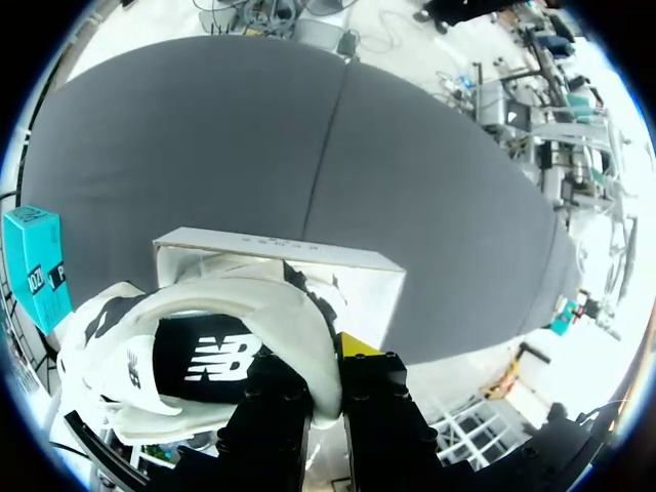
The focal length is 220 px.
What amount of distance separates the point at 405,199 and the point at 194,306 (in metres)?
0.401

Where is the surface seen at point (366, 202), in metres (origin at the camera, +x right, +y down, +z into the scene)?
(0.068, -0.089, 0.383)

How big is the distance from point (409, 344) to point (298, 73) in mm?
670

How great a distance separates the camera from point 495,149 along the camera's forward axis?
1.394ft

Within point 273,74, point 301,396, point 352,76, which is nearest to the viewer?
point 301,396

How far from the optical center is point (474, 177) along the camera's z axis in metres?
0.427

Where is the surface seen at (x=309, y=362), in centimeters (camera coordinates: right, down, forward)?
(-0.8, 4.3, 7.7)

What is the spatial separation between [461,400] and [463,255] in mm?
3814

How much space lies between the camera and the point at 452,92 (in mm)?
1071

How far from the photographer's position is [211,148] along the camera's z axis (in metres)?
0.295

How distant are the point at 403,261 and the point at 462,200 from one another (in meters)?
0.217

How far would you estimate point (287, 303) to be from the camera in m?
0.094

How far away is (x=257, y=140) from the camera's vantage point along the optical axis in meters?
0.312

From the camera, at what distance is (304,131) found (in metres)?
0.325

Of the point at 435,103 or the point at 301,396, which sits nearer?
the point at 301,396

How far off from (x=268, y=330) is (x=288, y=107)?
36.1 cm

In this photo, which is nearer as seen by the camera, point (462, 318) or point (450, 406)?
point (462, 318)

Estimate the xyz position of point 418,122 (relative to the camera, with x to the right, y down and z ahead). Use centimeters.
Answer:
(18.5, -26.6, 36.2)

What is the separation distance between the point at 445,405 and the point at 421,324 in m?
3.327

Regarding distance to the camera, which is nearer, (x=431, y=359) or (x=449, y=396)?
(x=431, y=359)

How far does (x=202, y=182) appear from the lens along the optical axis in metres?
0.308

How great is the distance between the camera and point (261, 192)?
0.337m

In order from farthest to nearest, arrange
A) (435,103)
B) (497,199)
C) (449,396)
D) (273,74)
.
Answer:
(449,396), (497,199), (435,103), (273,74)
